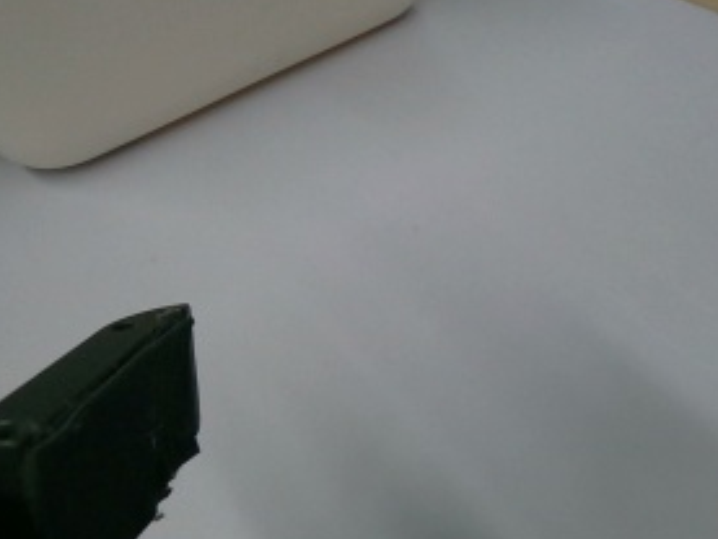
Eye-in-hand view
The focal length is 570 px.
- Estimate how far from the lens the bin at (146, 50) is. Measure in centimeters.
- About 25.1 cm.
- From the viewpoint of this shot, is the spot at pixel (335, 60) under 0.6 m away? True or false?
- True.
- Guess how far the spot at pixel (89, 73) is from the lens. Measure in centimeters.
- About 24.4 cm.
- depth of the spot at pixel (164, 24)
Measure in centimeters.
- About 24.8 cm.
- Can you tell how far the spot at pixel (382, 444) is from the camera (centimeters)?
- About 16.8 cm.
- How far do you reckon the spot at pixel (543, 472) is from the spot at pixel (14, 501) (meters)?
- About 0.136 m.
